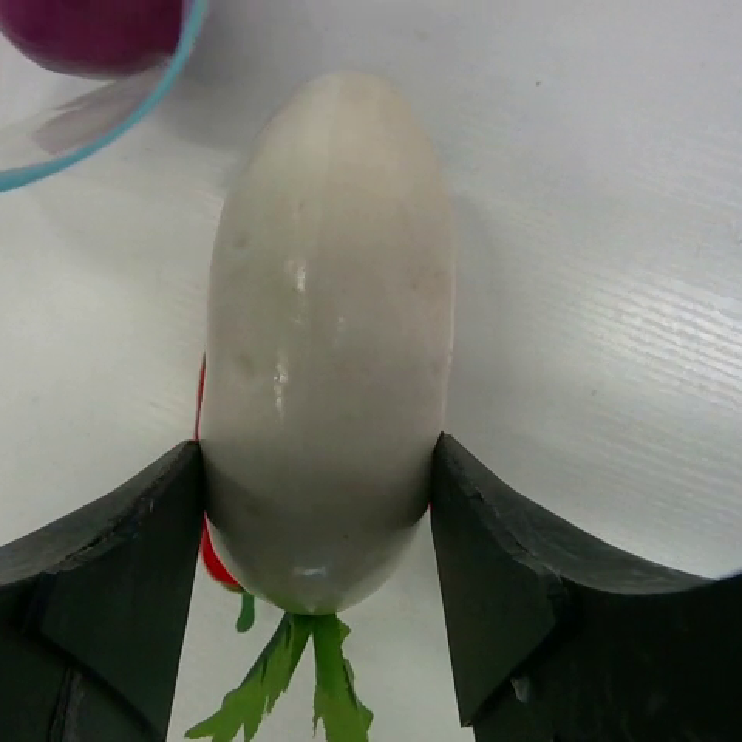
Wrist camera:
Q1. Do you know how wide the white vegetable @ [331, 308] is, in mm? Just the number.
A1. 56

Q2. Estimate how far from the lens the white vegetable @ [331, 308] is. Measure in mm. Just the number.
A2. 126

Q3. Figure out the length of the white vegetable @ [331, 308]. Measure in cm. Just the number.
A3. 13.1

